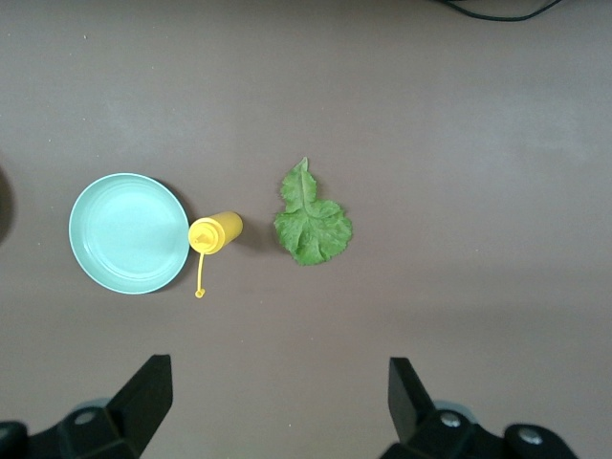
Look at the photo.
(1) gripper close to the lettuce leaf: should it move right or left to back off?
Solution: left
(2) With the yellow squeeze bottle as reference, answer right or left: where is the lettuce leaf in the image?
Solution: right
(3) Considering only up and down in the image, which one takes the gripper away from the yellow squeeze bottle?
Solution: down
